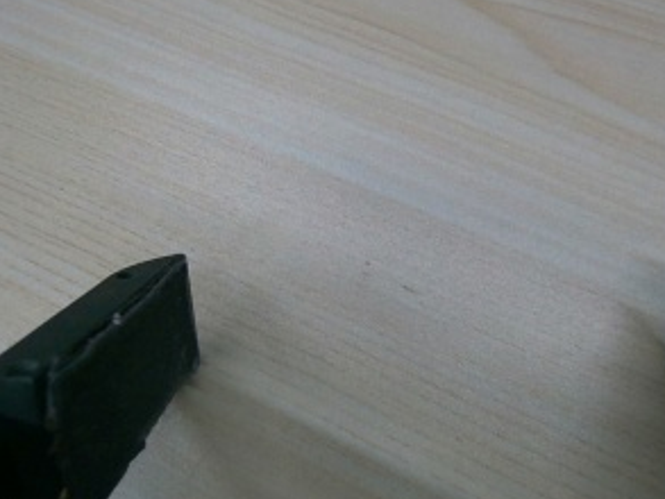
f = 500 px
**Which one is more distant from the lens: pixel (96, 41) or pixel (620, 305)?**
pixel (96, 41)

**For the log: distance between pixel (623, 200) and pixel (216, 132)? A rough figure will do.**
4in

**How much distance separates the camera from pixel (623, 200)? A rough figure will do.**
4in

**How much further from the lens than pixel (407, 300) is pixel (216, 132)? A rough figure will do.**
1in

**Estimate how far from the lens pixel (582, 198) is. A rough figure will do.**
4in

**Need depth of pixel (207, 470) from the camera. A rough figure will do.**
4in

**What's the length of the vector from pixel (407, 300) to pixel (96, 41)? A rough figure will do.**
5in

